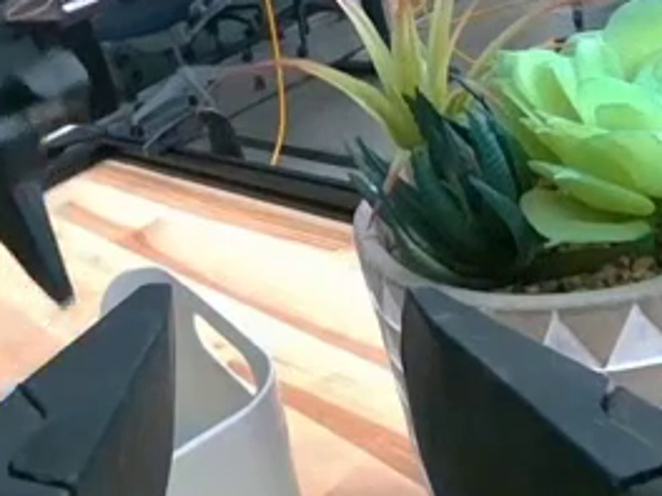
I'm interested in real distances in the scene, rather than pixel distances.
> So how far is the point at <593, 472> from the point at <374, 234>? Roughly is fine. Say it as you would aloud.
nineteen centimetres
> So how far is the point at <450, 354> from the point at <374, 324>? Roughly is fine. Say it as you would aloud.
thirty-five centimetres
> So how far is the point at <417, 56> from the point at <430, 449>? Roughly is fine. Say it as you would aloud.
sixteen centimetres
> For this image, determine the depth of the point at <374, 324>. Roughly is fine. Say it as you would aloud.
forty-four centimetres
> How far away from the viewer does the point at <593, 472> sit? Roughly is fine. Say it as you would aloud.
seven centimetres
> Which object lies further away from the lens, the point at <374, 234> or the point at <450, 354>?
the point at <374, 234>
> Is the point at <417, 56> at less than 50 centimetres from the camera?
yes
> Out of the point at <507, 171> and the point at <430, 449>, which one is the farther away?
the point at <507, 171>
